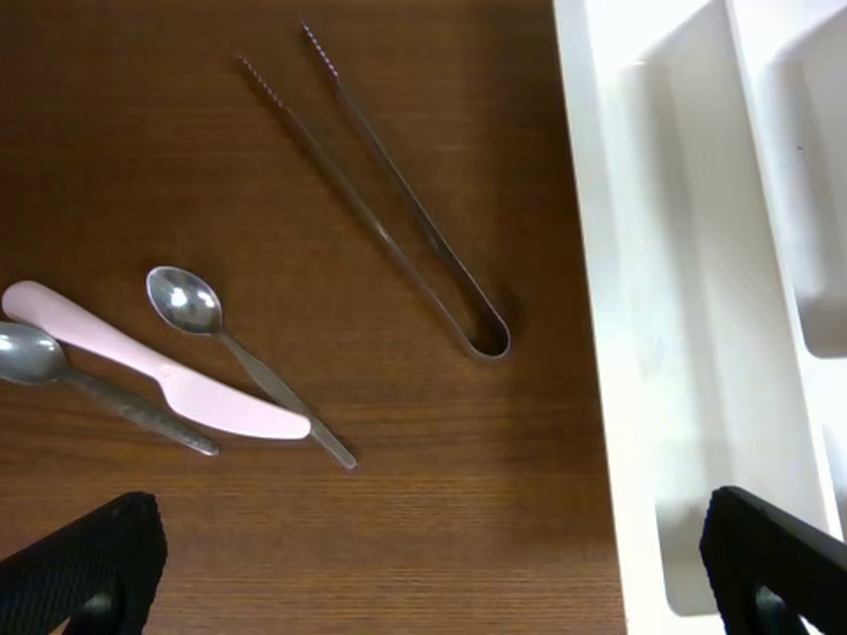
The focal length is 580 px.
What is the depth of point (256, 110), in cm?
32.7
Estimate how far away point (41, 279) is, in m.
0.301
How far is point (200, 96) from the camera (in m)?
0.329
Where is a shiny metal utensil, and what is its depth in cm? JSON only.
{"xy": [489, 346], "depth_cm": 30.0}
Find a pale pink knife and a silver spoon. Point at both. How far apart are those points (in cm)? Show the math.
Pale pink knife: at (207, 403), depth ≈ 28.6 cm
Silver spoon: at (182, 297), depth ≈ 28.2 cm
Difference across the image ≈ 5.4 cm
Depth difference = 28.6 − 28.2 = 0.4 cm
Distance = √(difference across the image² + depth difference²) = √(5.4² + 0.4²) = 5.4 cm
